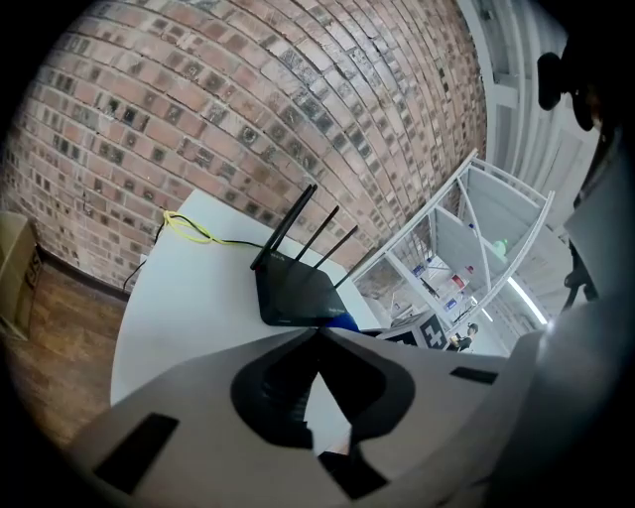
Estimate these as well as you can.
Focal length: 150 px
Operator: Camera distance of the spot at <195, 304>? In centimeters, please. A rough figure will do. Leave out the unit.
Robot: 18
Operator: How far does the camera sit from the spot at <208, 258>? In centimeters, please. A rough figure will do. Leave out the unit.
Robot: 26
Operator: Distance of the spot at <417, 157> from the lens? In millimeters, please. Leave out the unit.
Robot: 593
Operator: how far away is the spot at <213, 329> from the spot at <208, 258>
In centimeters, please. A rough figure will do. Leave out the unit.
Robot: 14
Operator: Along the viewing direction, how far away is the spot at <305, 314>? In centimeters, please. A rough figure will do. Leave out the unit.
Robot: 28
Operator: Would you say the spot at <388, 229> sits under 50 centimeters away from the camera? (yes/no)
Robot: No
